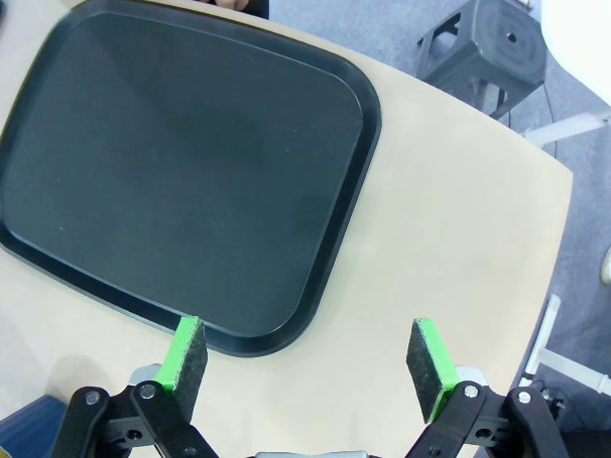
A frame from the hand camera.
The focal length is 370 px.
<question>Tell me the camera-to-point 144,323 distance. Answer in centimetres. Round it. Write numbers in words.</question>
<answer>twenty-eight centimetres</answer>
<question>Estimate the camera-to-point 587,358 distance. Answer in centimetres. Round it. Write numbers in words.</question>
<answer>one hundred thirty-three centimetres</answer>
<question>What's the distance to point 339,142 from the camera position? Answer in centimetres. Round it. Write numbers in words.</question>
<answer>thirty-one centimetres</answer>
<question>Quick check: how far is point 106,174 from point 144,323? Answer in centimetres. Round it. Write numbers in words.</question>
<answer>thirteen centimetres</answer>
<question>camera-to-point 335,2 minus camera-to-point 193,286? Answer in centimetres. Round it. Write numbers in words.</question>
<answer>ninety centimetres</answer>
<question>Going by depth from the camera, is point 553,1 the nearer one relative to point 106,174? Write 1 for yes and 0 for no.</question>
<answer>0</answer>
